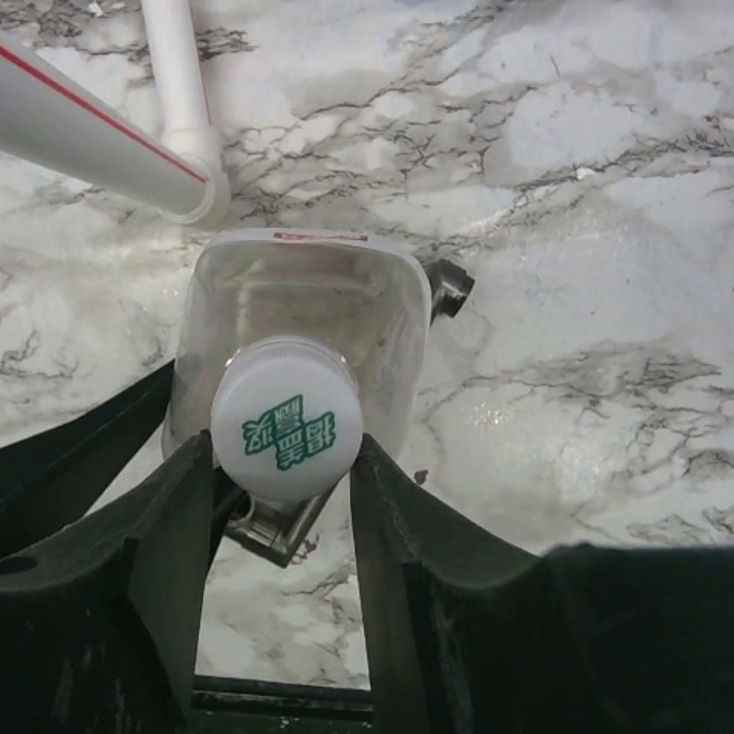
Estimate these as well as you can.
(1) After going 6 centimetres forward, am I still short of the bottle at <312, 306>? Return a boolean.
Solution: False
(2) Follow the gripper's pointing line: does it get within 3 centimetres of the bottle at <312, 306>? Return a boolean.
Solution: True
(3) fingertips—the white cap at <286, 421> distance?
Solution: 0.036 metres
